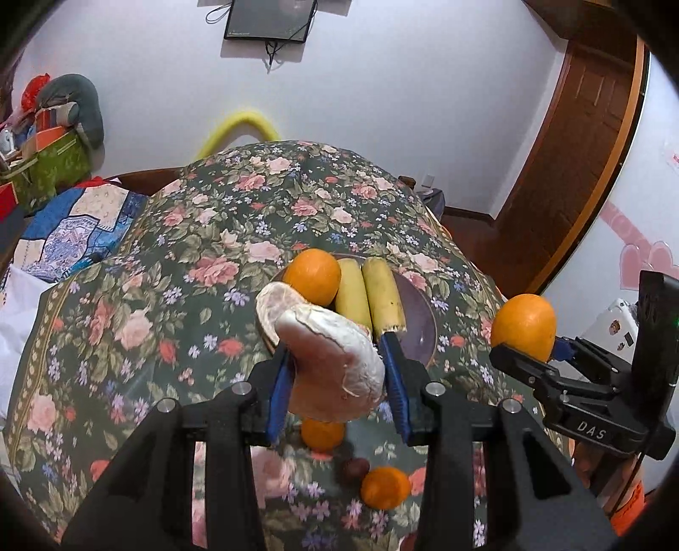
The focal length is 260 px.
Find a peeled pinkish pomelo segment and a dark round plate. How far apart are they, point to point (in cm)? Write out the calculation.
Peeled pinkish pomelo segment: at (276, 297), depth ≈ 23.4 cm
Dark round plate: at (418, 341), depth ≈ 27.4 cm
Offset in the image plane ≈ 15.4 cm
Depth offset = 27.4 − 23.4 = 4.0 cm
Total distance = √(offset in the image plane² + depth offset²) = √(15.4² + 4.0²) = 15.9 cm
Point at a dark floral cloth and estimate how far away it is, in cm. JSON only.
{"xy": [159, 320], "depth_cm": 20.7}
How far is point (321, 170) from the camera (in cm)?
56.4
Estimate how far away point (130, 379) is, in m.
0.156
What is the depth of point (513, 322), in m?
0.150
